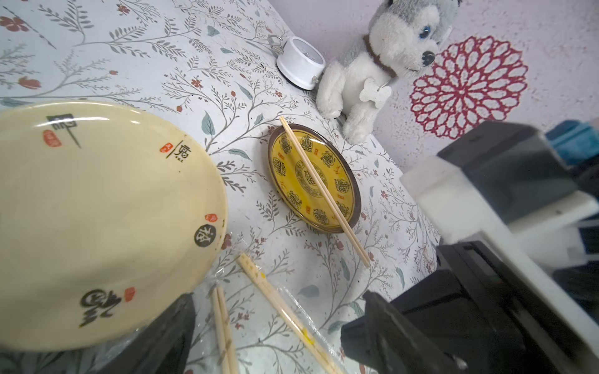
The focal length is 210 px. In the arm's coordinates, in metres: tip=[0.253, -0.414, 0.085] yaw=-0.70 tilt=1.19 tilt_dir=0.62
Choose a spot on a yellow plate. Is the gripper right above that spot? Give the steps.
Yellow plate: at (296, 186)
Where the gripper would land: (225, 321)
Offset right in the picture ≈ 0.071 m
Offset up in the picture ≈ 0.144 m
Picture right, in the arm's axes = (cos(yaw), sin(yaw)) = (cos(-0.70), sin(-0.70)) = (0.765, -0.644)
Picture up, in the arm's axes = (-sin(yaw), cos(yaw)) = (0.644, 0.765)
Move = offset right × picture right + offset up × picture up = 0.071 × (0.765, -0.644) + 0.144 × (0.644, 0.765) = (0.147, 0.064) m
New position = tip + move = (0.253, -0.414) + (0.147, 0.064) = (0.400, -0.350) m
Distance to move = √(0.147² + 0.064²) = 0.160 m
Lined up (within 0.02 m)? 0.160 ≥ 0.02, so no
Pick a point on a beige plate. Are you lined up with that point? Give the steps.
Beige plate: at (113, 196)
Where the gripper would land: (225, 321)
Offset right in the picture ≈ -0.093 m
Offset up in the picture ≈ 0.064 m
Picture right, in the arm's axes = (cos(yaw), sin(yaw)) = (cos(-0.70), sin(-0.70)) = (0.765, -0.644)
Picture up, in the arm's axes = (-sin(yaw), cos(yaw)) = (0.644, 0.765)
Move = offset right × picture right + offset up × picture up = -0.093 × (0.765, -0.644) + 0.064 × (0.644, 0.765) = (-0.030, 0.109) m
New position = tip + move = (0.253, -0.414) + (-0.030, 0.109) = (0.223, -0.305) m
Distance to move = √((-0.030)² + 0.109²) = 0.113 m
Lined up (within 0.02 m)? 0.113 ≥ 0.02, so no
